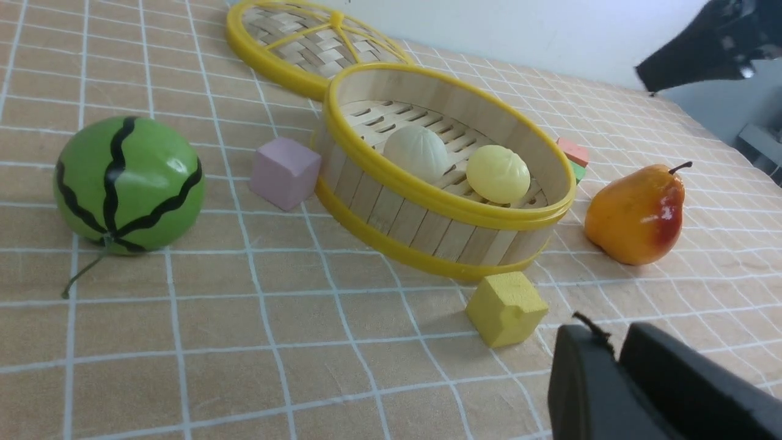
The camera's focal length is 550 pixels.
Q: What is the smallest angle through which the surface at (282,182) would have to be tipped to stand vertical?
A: 5°.
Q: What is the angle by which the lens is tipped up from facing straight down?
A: 56°.
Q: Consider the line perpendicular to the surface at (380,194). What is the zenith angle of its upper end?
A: 86°.
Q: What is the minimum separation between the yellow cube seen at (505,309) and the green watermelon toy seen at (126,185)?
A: 0.183 metres.
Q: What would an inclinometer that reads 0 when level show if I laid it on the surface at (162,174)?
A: 44°.
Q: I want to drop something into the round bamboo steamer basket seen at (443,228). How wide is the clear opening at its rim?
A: 0.216 metres.
